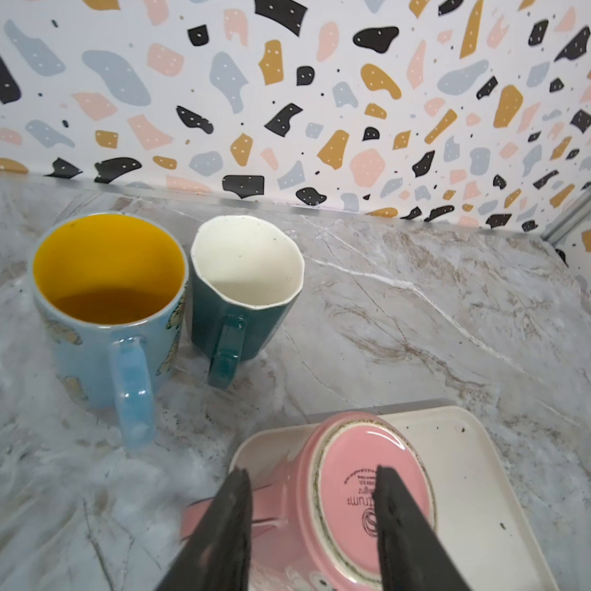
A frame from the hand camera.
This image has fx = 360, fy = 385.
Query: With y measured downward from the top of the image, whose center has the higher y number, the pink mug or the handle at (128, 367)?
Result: the pink mug
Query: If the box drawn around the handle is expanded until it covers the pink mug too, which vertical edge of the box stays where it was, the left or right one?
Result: left
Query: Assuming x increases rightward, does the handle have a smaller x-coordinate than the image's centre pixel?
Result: yes
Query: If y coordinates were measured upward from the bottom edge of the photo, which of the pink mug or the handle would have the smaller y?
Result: the pink mug
